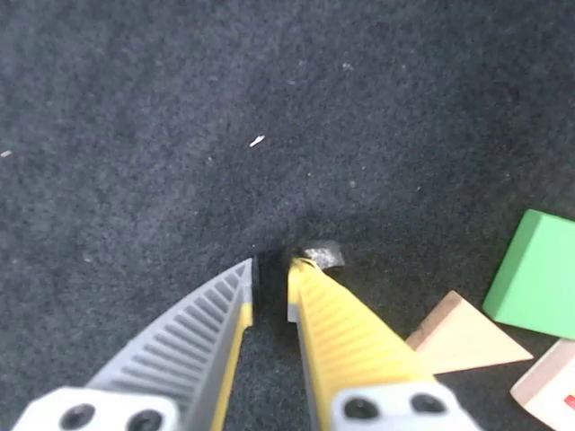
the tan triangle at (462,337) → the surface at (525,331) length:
26 millimetres
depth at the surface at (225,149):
115 millimetres
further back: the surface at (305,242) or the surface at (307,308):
the surface at (305,242)
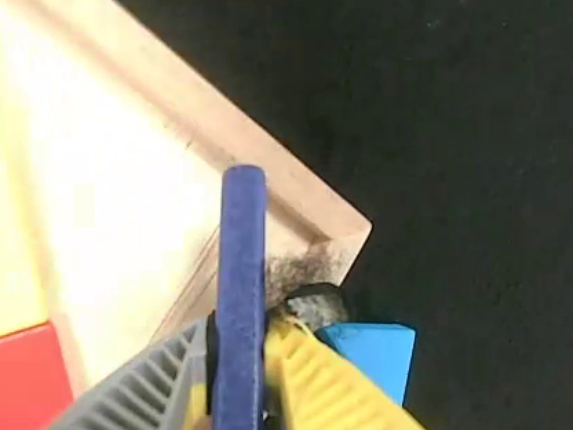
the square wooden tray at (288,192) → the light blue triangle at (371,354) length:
57 millimetres
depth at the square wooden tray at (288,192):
158 millimetres
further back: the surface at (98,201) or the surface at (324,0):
the surface at (324,0)
